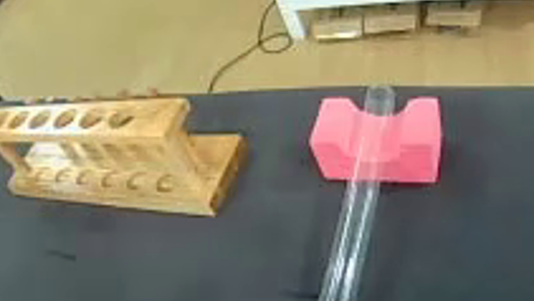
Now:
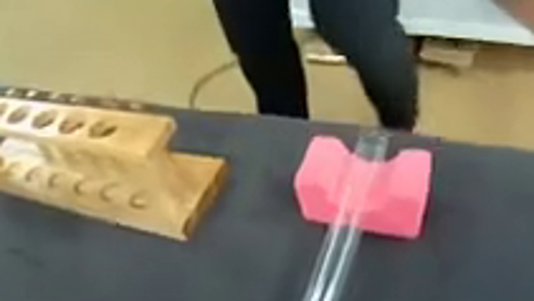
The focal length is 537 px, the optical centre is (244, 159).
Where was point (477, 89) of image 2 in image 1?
[488, 47]
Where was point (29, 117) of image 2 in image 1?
[50, 120]
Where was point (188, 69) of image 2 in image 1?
[203, 65]
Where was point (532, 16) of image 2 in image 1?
out of view
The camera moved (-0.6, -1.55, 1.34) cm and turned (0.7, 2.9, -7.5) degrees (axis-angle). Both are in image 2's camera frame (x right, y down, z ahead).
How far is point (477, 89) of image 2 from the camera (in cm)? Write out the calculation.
Match in image 1: (488, 47)
Lens distortion: too large to triangulate
Estimated depth ≈ 148.7 cm
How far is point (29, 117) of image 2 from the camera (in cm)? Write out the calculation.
Match in image 1: (50, 120)
Lens distortion: too large to triangulate
Estimated depth ≈ 37.5 cm
